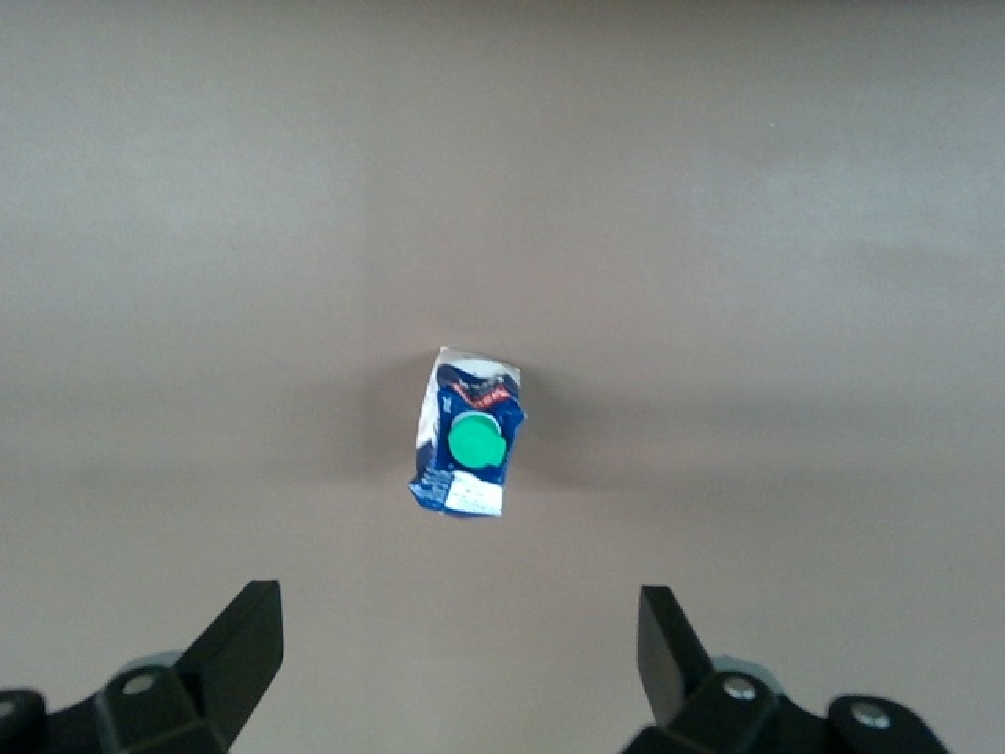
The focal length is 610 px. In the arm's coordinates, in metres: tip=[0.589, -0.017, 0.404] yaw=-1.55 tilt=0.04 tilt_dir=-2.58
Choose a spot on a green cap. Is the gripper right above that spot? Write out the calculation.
Green cap: pixel (476, 440)
Spot straight below the gripper: (479, 426)
Error right in the picture ~ -0.001 m
Error up in the picture ~ -0.009 m
Picture right, in the arm's axes = (cos(yaw), sin(yaw)) = (cos(-1.55), sin(-1.55)) = (0.021, -1.000)
Picture up, in the arm's axes = (-sin(yaw), cos(yaw)) = (1.000, 0.021)
Move = error right * picture right + error up * picture up = -0.001 * (0.021, -1.000) + (-0.009) * (1.000, 0.021) = (-0.009, 0.001) m
Target = tip + move = (0.589, -0.017) + (-0.009, 0.001) = (0.580, -0.016) m
Length of the move = sqrt((-0.009)**2 + 0.001**2) = 0.009 m
Lined up (within 0.02 m)? 0.009 < 0.02, so yes
